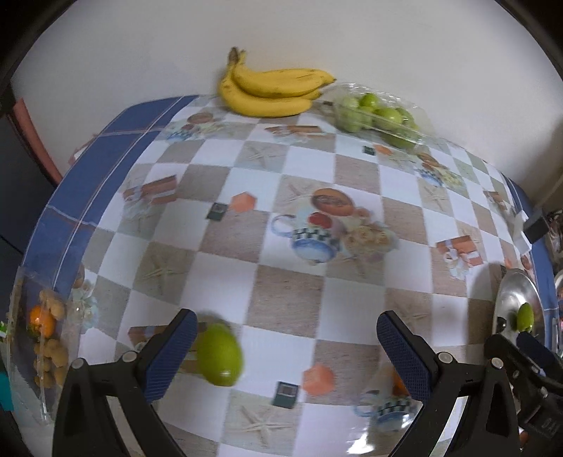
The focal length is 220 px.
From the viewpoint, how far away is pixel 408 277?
0.700ft

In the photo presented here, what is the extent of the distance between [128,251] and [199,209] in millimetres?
104

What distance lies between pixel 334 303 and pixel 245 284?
8.9 cm

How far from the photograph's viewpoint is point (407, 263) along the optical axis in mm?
221

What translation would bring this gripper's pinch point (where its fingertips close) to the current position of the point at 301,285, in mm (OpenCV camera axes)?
(16, 2, 76)

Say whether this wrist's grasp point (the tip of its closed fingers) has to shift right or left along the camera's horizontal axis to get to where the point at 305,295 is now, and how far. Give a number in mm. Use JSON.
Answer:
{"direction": "right", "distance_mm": 20}

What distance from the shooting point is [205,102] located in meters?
0.368

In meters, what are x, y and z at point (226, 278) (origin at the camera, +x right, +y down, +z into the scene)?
(-0.058, 0.030, 0.206)

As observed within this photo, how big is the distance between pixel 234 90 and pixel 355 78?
243 millimetres

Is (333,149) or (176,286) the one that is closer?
(176,286)

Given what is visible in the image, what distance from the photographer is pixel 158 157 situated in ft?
0.926

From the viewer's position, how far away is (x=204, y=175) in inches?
10.35

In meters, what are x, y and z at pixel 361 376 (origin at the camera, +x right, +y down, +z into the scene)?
(0.071, 0.121, 0.168)

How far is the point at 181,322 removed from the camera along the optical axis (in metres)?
0.091

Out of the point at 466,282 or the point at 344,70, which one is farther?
the point at 344,70

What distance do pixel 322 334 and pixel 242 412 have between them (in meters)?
0.106

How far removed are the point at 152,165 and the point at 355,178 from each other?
30.5cm

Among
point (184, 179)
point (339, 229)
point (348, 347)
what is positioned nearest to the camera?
point (348, 347)

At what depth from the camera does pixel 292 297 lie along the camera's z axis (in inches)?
7.92

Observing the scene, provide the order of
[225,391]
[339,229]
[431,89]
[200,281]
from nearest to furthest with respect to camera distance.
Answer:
1. [225,391]
2. [200,281]
3. [339,229]
4. [431,89]

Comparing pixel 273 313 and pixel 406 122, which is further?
pixel 406 122

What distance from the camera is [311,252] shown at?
0.222m

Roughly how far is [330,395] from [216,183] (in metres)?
0.269

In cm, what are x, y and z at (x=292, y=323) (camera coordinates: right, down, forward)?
(0.7, 7.0, 19.0)

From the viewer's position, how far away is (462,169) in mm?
318

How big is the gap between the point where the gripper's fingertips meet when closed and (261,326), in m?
0.072

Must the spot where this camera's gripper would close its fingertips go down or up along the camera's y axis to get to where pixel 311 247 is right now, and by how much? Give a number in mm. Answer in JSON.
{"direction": "up", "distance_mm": 35}
